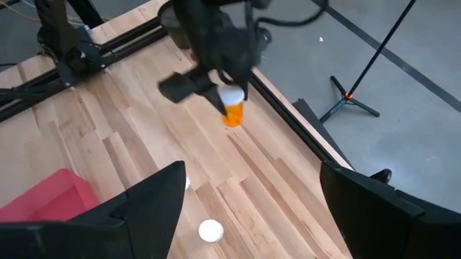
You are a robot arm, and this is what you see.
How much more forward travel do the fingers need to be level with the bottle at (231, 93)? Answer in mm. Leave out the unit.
273

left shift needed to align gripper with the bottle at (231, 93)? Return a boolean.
true

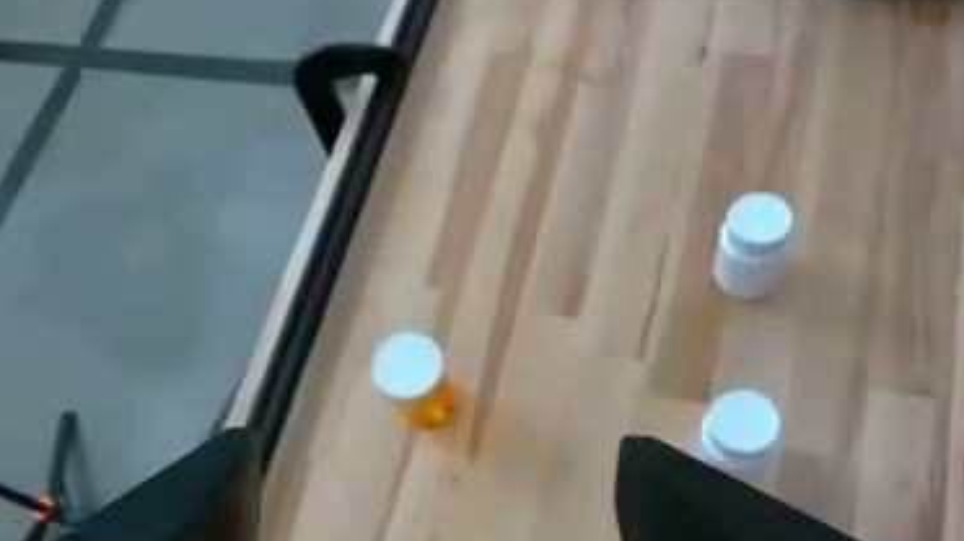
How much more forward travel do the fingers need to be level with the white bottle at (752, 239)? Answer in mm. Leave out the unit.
389

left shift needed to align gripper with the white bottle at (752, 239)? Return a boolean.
false

